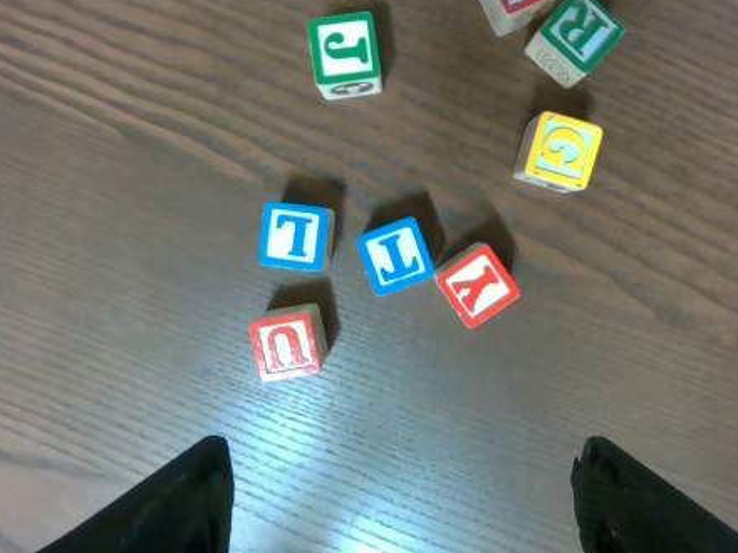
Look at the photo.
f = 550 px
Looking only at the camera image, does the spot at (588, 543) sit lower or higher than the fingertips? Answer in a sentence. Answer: In the camera image, the spot at (588, 543) appears lower than the fingertips.
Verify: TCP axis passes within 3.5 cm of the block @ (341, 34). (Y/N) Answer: N.
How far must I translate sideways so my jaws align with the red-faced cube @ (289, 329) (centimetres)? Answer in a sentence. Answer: The side offset from the fingertips to the red-faced cube @ (289, 329) works out to 5.3 cm left.
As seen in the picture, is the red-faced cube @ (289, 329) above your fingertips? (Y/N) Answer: Y.
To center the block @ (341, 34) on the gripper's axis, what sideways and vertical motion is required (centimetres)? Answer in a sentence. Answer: The in-plane displacement from the gripper axis to the block @ (341, 34) amounts to 2.7 cm left and 6.2 cm up.
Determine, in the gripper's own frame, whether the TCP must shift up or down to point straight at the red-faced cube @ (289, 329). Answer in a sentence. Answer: In the tool frame, pointing straight at the red-faced cube @ (289, 329) requires the gripper to move down.
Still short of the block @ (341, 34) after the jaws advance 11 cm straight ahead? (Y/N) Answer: Y.
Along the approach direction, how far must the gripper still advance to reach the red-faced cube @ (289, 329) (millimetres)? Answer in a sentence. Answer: The approach depth from the fingertips to the red-faced cube @ (289, 329) is about 153 mm.
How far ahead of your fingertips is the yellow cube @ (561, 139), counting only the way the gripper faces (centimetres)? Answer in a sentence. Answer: The remaining forward travel before the fingers are even with the yellow cube @ (561, 139) is 18.2 cm.
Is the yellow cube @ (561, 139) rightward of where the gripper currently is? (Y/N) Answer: Y.
